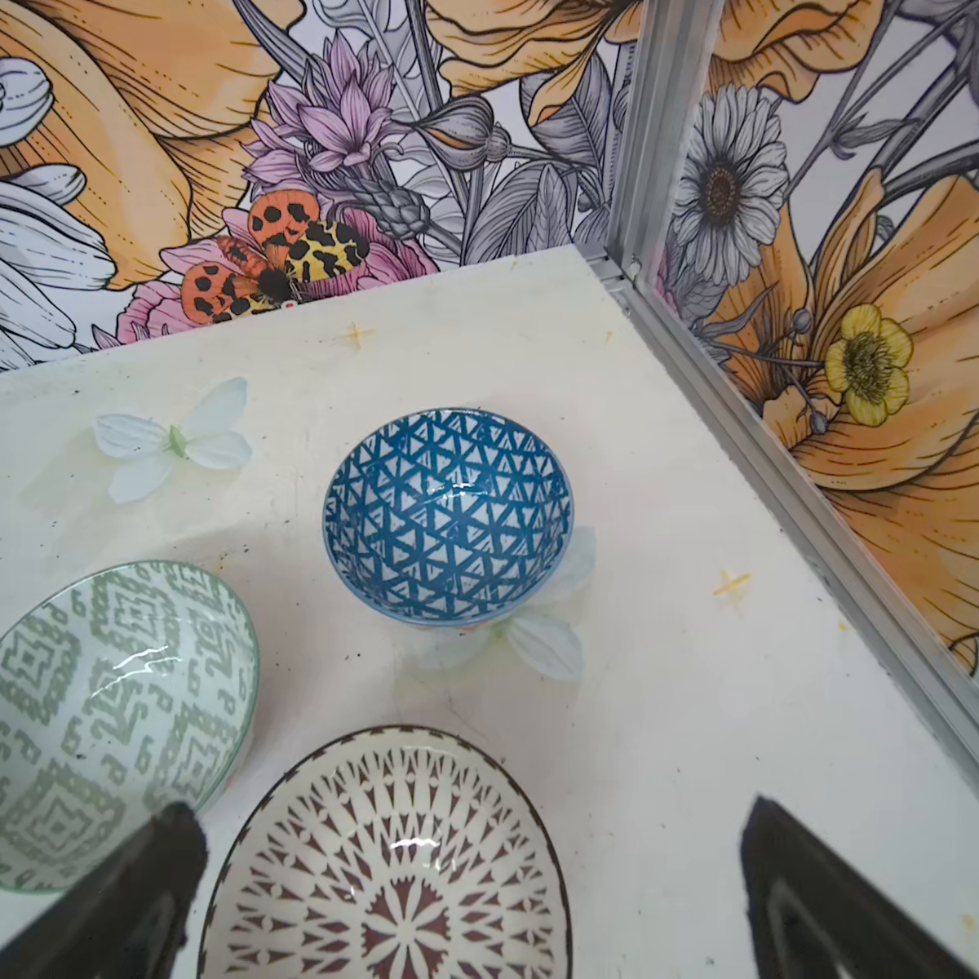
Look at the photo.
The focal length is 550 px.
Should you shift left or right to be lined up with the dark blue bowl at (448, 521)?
left
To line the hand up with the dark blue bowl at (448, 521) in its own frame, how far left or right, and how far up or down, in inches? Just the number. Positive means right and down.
[-0.6, 2.1]
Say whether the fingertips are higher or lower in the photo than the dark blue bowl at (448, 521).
lower
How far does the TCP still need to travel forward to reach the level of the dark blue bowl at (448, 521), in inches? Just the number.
8.2
